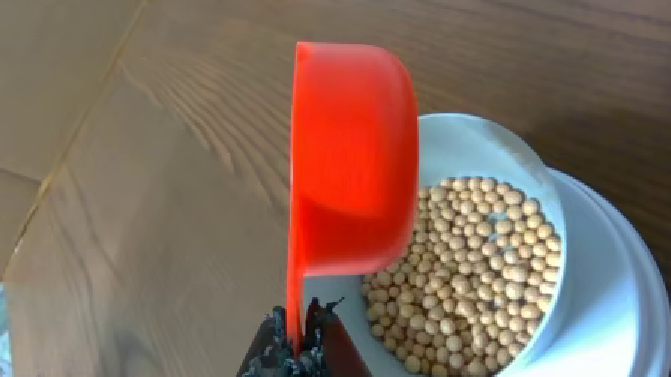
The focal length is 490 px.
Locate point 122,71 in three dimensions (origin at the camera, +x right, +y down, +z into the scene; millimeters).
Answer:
(-357, -196, 778)

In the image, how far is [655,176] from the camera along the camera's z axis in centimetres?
23.5

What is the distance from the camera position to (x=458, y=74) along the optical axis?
327 mm

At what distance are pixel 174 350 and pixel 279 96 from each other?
0.250 meters

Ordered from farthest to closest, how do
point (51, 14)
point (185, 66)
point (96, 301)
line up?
point (51, 14) → point (185, 66) → point (96, 301)

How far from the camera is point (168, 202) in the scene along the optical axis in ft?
1.719

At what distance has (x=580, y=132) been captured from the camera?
0.864 feet

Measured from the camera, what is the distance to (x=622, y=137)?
0.818 feet

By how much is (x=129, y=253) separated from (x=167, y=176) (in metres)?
0.099

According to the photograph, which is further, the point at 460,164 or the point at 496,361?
the point at 460,164

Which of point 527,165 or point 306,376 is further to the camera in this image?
point 527,165

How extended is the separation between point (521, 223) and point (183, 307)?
32.5cm

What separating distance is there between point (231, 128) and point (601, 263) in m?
0.369

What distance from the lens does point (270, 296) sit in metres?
0.369

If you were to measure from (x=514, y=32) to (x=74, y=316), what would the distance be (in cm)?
58.4

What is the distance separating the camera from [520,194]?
0.223m

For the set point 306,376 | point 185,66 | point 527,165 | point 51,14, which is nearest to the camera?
point 306,376

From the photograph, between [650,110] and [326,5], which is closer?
[650,110]

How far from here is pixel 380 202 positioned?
3.85 inches

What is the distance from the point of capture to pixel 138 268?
0.518 m

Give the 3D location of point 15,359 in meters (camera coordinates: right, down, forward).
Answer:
(-0.474, 0.255, 0.677)

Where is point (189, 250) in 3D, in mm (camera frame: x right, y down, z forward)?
(-143, 60, 465)

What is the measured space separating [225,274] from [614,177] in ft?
0.967
